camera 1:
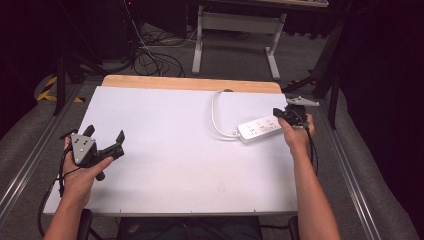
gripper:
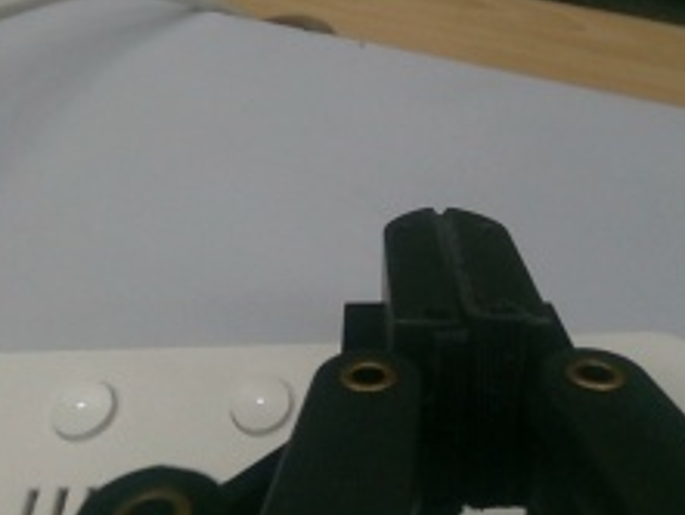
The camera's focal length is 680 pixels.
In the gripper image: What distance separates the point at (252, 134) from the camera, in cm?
about 26.7 cm

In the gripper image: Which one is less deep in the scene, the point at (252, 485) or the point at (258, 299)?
the point at (252, 485)

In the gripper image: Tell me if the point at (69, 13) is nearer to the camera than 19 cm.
no

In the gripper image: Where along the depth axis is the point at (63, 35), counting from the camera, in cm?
about 31.1 cm

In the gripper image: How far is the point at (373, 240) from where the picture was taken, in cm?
about 23.2 cm

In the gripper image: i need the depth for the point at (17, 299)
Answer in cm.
about 21.9 cm

